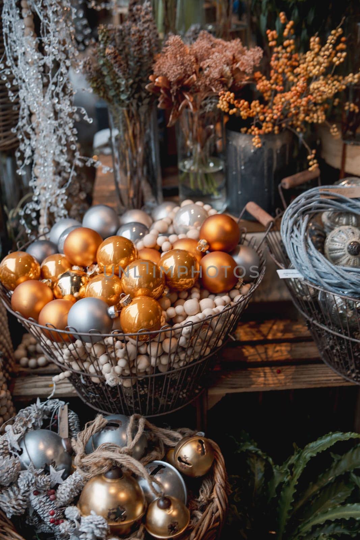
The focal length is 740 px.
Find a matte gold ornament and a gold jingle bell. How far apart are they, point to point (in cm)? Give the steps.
Matte gold ornament: pixel (143, 279), depth ≈ 119.2 cm
Gold jingle bell: pixel (114, 500), depth ≈ 110.2 cm
Gap in the image plane ≈ 32.9 cm
Depth gap = 119.2 − 110.2 = 9.0 cm
Total distance = √(gap in the image plane² + depth gap²) = √(32.9² + 9.0²) = 34.1 cm
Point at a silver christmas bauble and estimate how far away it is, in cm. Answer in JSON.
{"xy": [117, 436], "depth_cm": 122.0}
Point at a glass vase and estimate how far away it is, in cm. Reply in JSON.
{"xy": [136, 156], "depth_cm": 157.3}
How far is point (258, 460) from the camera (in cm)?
140.2
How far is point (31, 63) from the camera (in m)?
1.437
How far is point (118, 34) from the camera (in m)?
1.437
